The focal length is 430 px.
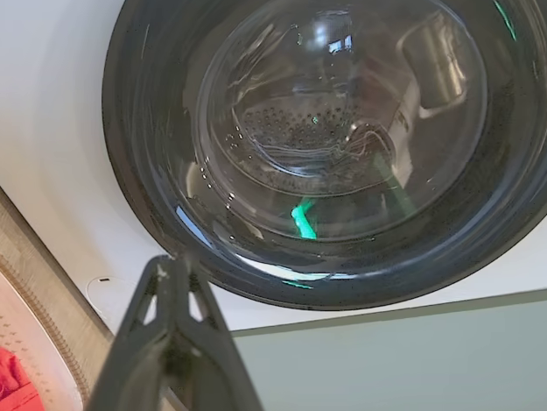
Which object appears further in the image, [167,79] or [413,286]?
[413,286]

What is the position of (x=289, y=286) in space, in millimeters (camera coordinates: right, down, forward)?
(19, 105, 573)

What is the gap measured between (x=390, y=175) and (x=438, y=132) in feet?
0.221

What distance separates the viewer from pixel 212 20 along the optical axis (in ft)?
1.353

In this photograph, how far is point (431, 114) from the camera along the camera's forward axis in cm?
47.9

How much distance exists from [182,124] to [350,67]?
0.600 ft

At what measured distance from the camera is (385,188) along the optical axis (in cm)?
53.4

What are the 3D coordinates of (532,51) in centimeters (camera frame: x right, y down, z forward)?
(21.5, -13.0, 40.6)

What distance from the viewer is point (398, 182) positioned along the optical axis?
527 mm

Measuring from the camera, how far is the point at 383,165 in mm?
520

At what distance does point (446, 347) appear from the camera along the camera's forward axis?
70.9 centimetres

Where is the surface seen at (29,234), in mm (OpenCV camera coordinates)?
(-382, 45, 618)

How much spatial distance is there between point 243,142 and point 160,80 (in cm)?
12.5

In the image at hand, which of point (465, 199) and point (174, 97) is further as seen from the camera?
point (465, 199)

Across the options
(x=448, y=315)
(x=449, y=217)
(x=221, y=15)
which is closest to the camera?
(x=221, y=15)

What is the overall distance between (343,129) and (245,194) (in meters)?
0.134

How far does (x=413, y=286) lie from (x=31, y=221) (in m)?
0.532

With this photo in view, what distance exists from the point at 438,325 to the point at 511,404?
0.249 m

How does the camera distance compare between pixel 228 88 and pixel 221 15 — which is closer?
pixel 221 15

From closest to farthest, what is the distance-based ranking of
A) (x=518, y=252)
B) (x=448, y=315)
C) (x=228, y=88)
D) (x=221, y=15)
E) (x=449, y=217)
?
(x=221, y=15)
(x=228, y=88)
(x=449, y=217)
(x=518, y=252)
(x=448, y=315)

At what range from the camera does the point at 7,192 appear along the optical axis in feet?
1.838

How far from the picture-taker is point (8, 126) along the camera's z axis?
493mm

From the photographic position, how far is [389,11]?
42.2cm
